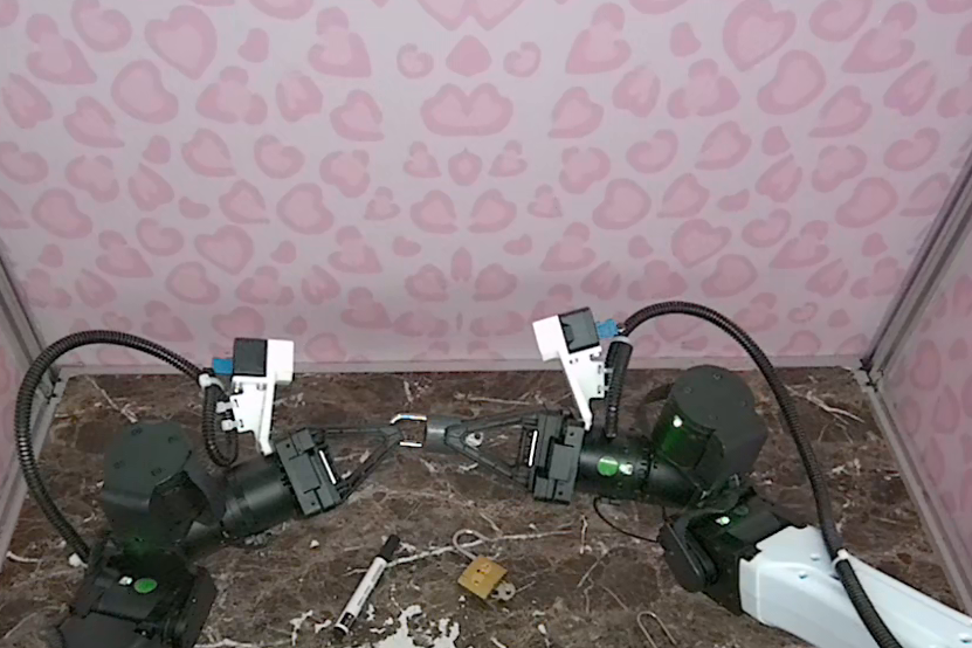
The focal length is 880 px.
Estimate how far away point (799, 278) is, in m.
1.154
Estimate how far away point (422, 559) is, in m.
1.034
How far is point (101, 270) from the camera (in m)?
1.148
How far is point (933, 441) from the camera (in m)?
1.164
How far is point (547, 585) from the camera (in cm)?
100.8
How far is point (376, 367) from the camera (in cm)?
122.8
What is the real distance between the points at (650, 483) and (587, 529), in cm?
40.4
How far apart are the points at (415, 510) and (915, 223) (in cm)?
71.9
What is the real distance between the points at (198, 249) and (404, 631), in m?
0.546
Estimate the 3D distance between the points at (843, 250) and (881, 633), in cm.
77.9
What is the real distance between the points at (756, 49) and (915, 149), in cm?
24.8
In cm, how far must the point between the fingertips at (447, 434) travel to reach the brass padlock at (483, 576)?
34.5
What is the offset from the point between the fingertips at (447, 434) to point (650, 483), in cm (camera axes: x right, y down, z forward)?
15.4, 3.8, -3.4
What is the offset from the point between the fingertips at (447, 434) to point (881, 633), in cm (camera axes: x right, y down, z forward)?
24.0, 11.5, -20.1
